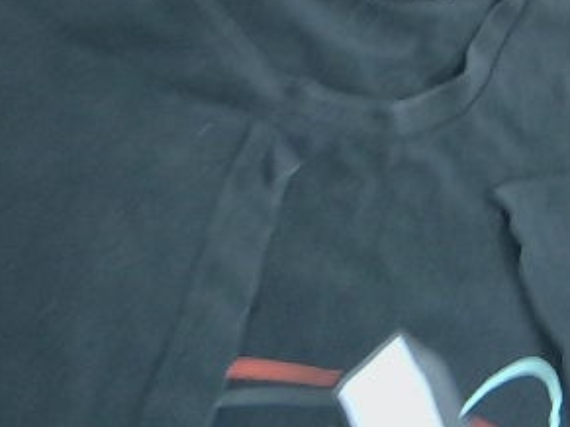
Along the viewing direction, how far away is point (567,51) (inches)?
16.9

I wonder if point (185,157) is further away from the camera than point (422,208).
no

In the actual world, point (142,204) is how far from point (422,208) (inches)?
4.7

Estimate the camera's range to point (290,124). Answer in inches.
13.0

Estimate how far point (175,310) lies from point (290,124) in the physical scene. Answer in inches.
3.3

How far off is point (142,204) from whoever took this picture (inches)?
11.6

